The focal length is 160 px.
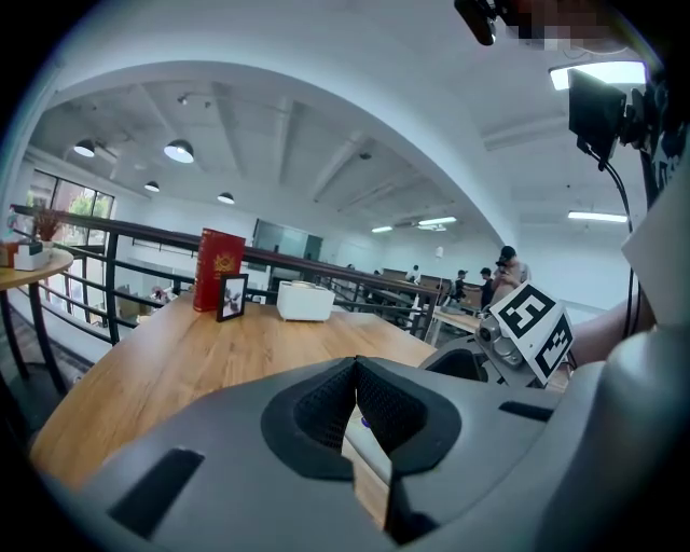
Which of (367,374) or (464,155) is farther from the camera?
(464,155)

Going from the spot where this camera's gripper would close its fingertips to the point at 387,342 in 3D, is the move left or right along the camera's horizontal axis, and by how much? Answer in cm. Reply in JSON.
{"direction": "right", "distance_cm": 14.2}

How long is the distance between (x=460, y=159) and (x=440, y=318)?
1.962m

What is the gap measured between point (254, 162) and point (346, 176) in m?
2.914

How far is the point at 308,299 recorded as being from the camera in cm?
61.3

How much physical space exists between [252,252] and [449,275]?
5262mm

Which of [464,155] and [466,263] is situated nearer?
[464,155]

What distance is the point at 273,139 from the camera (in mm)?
3062

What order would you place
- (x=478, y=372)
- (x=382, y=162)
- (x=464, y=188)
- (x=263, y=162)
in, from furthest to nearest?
1. (x=263, y=162)
2. (x=382, y=162)
3. (x=464, y=188)
4. (x=478, y=372)

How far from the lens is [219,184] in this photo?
429.7 cm

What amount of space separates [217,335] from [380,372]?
18.53 inches

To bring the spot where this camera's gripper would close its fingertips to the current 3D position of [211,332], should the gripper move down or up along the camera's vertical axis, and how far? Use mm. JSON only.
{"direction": "down", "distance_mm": 102}

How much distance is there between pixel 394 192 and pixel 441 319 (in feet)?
12.357

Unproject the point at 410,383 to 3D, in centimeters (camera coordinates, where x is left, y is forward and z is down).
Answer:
(-3.1, 7.2, 5.5)

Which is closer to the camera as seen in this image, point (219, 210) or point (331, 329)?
point (331, 329)

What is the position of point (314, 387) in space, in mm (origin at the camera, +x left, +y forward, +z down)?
(19, 73, 57)

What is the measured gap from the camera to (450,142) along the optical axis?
1404 mm

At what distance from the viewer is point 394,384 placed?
0.074 m

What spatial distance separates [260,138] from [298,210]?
2.796 metres

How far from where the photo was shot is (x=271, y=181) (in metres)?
5.018

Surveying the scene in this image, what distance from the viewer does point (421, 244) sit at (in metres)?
5.369

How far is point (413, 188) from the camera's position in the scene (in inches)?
146.14

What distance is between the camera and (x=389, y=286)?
1279mm

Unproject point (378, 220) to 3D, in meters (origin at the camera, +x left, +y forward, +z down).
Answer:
(-1.030, 5.674, -2.005)

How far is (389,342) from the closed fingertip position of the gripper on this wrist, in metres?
0.583

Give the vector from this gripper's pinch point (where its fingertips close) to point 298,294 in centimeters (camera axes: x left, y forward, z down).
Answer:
(20.3, 48.1, 1.7)

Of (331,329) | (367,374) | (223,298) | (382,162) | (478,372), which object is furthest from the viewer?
(382,162)
